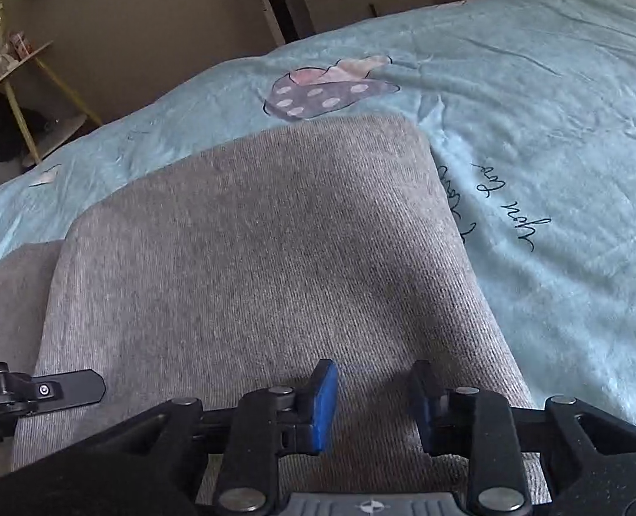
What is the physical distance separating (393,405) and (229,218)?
115 millimetres

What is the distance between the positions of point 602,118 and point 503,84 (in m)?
0.089

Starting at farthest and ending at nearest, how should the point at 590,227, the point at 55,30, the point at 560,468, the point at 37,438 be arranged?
1. the point at 55,30
2. the point at 590,227
3. the point at 37,438
4. the point at 560,468

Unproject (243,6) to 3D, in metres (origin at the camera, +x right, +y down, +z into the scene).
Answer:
(-0.331, -1.020, 1.569)

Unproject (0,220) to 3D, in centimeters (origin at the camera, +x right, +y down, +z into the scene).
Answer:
(-49.2, -6.0, 54.6)

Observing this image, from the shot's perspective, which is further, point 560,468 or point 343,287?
point 343,287

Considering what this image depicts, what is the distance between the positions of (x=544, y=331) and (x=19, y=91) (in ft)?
7.863

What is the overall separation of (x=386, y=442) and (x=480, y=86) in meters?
0.289

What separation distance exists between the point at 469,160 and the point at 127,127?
47.1 cm

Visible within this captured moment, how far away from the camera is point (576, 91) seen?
0.879ft

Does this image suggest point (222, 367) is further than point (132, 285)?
No

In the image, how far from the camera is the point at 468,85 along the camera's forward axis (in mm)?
317

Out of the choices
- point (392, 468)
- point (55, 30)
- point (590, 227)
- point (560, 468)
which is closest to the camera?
point (560, 468)

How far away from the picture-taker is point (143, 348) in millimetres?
178

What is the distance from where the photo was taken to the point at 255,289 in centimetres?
17.3

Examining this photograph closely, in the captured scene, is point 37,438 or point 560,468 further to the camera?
point 37,438

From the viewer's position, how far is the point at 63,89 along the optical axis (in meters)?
1.677

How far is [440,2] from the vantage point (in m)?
1.291

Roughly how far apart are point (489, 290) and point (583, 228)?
60mm

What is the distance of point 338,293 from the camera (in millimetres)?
159

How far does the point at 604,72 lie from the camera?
0.274 meters

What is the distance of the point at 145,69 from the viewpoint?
5.698 feet

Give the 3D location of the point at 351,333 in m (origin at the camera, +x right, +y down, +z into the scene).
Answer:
(0.011, 0.026, 0.148)
